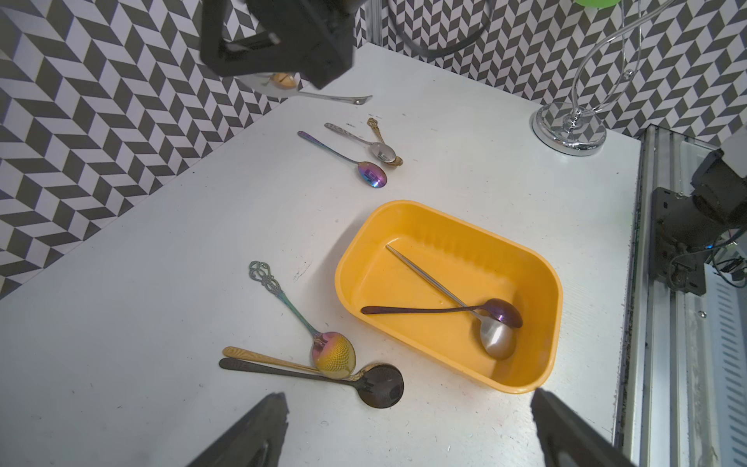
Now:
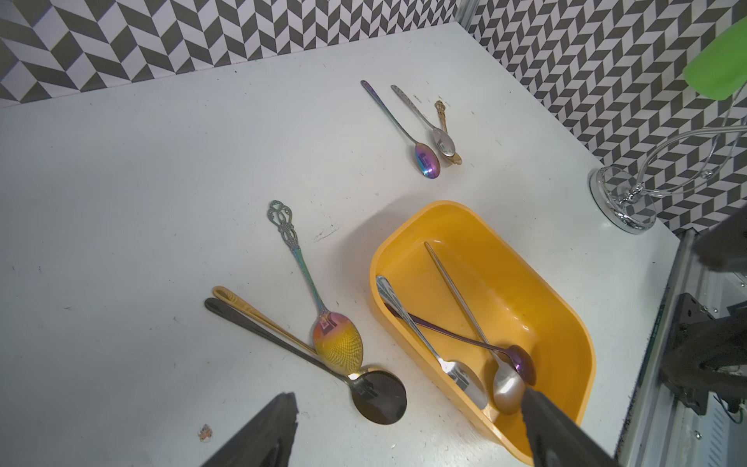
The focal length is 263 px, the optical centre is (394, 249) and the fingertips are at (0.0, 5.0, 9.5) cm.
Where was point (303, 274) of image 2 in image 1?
[292, 311]
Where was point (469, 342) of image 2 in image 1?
[450, 311]
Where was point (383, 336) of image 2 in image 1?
[373, 336]
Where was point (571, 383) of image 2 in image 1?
[547, 314]
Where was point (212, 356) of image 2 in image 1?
[236, 403]
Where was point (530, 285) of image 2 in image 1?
[489, 243]
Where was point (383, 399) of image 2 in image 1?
[380, 387]
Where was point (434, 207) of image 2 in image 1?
[378, 213]
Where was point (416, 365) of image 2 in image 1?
[409, 349]
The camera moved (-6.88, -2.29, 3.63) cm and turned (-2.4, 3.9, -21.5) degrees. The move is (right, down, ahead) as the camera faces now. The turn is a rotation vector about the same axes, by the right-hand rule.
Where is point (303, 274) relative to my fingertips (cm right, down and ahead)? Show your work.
Match in image 1: (292, 311)
Lens distortion: small
Without the rotation = (292, 311) rotated by (2.4, -3.9, 21.5) degrees = (258, 256)
Parallax in x = 258 - 303 = -45 px
Pixels from centre = 258 - 394 = -136 px
Depth = (focal length * move right - pixels from centre * move ahead) / parallax = (263 * (-6.88) - (-136) * 3.63) / (-45) = (-1809.44 - (-493.68)) / (-45) = -1315.76 / (-45) = 29.2 cm
Right of the camera ≈ -10.2 cm
Down from the camera ≈ 2.6 cm
From the fingertips = (right, down, depth) - fingertips = (-10.2, 2.6, 29.2) - (0.0, 5.0, 9.5) = (-10.2, -2.4, 19.7) cm
Would closing now pinch that exact spot? no
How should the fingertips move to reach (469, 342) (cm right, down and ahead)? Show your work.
Match in image 1: (450, 311)
Lens distortion: small
Without the rotation = (450, 311) rotated by (2.4, -3.9, 21.5) degrees = (408, 312)
Parallax in x = 408 - 469 = -61 px
Pixels from centre = 408 - 394 = 14 px
Depth = (focal length * move right - pixels from centre * move ahead) / parallax = (263 * (-6.88) - 14 * 3.63) / (-61) = (-1809.44 - 50.82) / (-61) = -1860.26 / (-61) = 30.5 cm
Right of the camera ≈ 8.7 cm
Down from the camera ≈ 10.0 cm
From the fingertips = (right, down, depth) - fingertips = (8.7, 10.0, 30.5) - (0.0, 5.0, 9.5) = (8.7, 5.0, 21.0) cm
Would closing now pinch that exact spot? no
